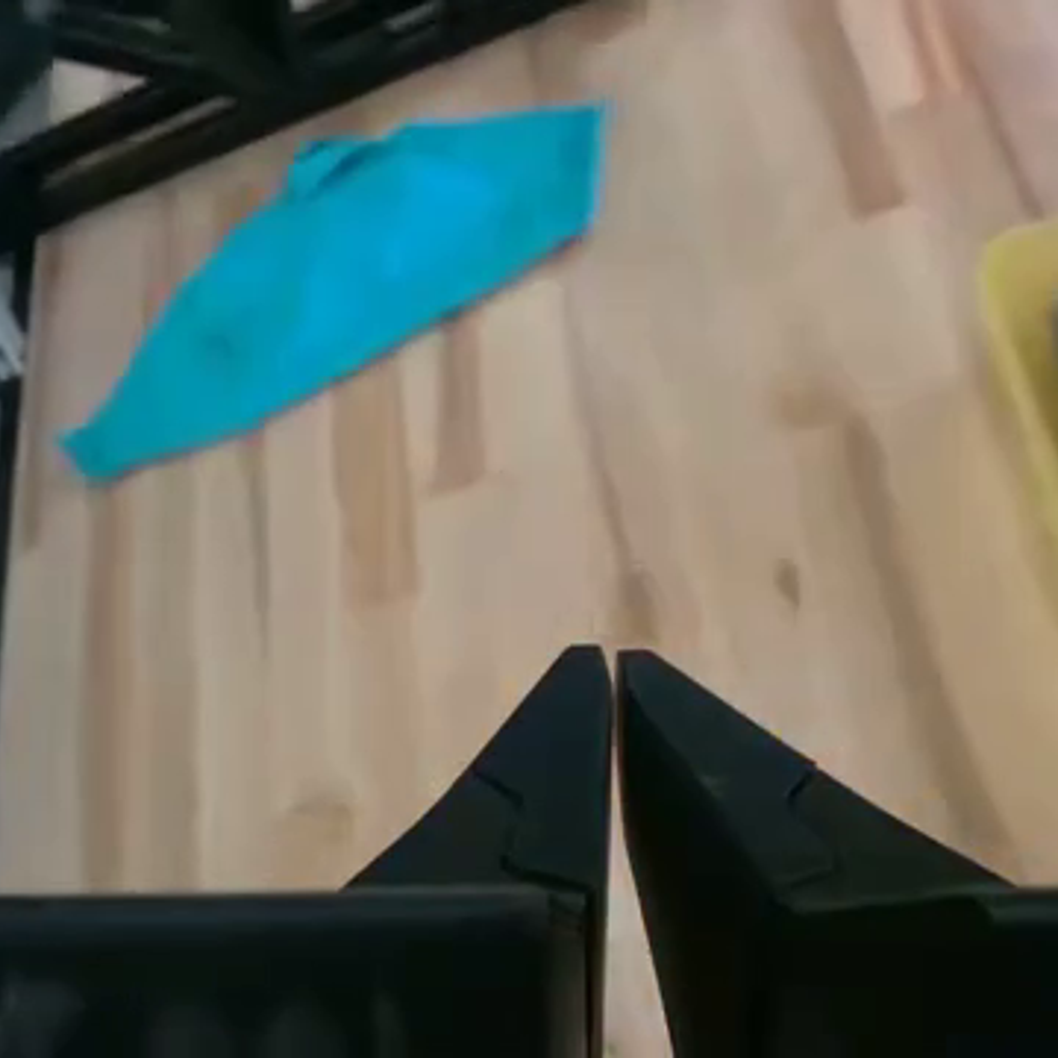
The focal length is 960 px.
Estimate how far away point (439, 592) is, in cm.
46.3
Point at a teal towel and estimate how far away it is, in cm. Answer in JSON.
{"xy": [412, 216], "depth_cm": 53.2}
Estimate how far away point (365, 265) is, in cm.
53.5
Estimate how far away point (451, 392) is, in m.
0.498
